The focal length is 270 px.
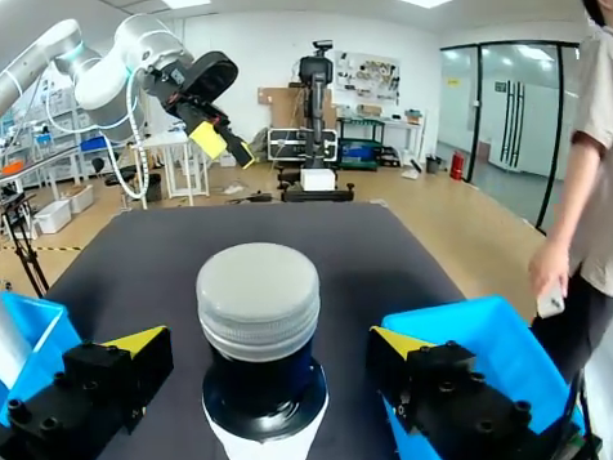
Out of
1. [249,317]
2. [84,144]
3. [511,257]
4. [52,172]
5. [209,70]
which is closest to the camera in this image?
[249,317]

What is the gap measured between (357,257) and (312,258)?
0.078 meters

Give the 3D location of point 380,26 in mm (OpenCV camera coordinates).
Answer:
(1327, -3386, 3491)

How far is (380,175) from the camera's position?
368.9 centimetres

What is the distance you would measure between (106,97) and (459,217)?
3.005 m

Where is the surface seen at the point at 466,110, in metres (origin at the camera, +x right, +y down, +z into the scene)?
(2.694, -1.970, 3.624)

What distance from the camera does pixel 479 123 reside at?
3.398 m

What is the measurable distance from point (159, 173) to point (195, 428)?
322.6cm

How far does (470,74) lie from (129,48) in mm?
4790

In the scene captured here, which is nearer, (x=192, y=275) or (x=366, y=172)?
(x=192, y=275)

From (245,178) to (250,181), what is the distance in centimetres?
15.8

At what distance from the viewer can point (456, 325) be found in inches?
10.07

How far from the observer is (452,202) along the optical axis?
297.5 cm

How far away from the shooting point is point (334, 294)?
0.372m

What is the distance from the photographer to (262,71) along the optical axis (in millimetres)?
3647

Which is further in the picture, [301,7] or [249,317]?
[301,7]

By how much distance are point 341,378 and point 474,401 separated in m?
0.228

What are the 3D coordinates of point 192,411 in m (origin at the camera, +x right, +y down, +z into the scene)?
(-0.103, 0.172, 0.198)

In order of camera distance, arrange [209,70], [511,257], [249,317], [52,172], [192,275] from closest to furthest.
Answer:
[249,317]
[209,70]
[192,275]
[511,257]
[52,172]

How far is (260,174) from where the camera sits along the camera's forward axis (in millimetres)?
3544

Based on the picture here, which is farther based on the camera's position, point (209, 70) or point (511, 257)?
point (511, 257)

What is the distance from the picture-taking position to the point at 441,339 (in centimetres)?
26.0

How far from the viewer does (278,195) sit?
2858 mm
